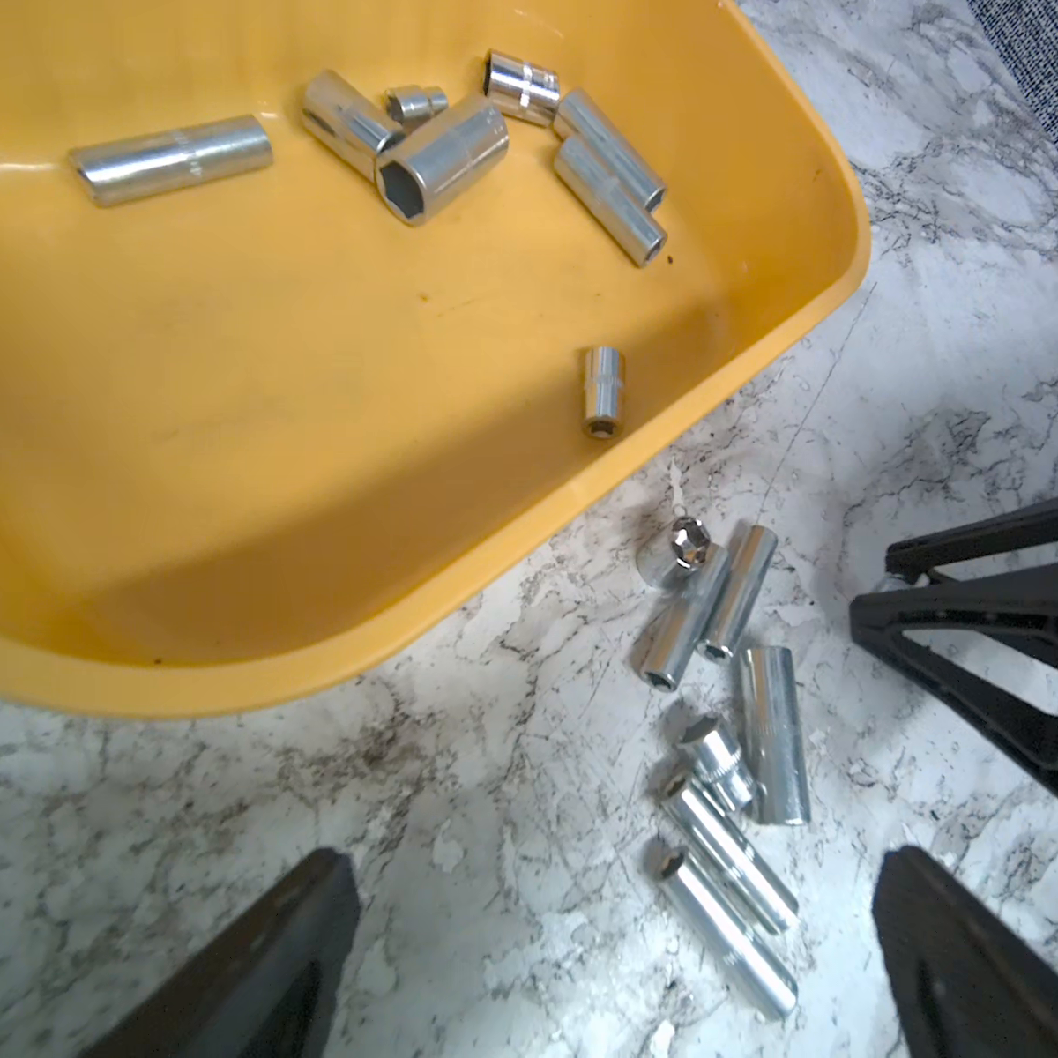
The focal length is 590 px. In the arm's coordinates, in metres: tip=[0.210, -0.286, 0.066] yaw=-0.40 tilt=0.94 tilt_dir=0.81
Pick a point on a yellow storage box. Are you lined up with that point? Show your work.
Yellow storage box: pixel (14, 365)
Spot straight below the gripper: (507, 849)
Error right in the image ≈ -0.114 m
Error up in the image ≈ 0.091 m
Image right, in the arm's axes = (cos(yaw), sin(yaw)) = (cos(-0.40), sin(-0.40)) = (0.921, -0.389)
Image up, in the arm's axes = (-sin(yaw), cos(yaw)) = (0.389, 0.921)
Move = error right × image right + error up × image up = -0.114 × (0.921, -0.389) + 0.091 × (0.389, 0.921) = (-0.070, 0.128) m
New position = tip + move = (0.210, -0.286) + (-0.070, 0.128) = (0.140, -0.158) m
Length of the move = √((-0.070)² + 0.128²) = 0.146 m
Lined up (within 0.02 m)? 0.146 ≥ 0.02, so no
